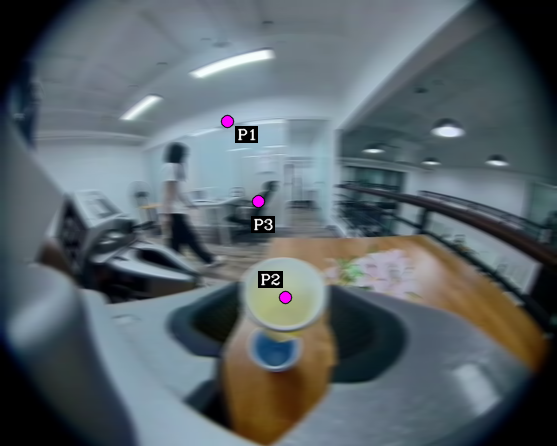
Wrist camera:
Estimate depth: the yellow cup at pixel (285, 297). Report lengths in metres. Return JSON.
{"value_m": 0.11}
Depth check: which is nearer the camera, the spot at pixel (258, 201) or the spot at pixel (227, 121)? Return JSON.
{"value": "spot at pixel (258, 201)"}
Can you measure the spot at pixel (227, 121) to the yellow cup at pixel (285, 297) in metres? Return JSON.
{"value_m": 3.52}
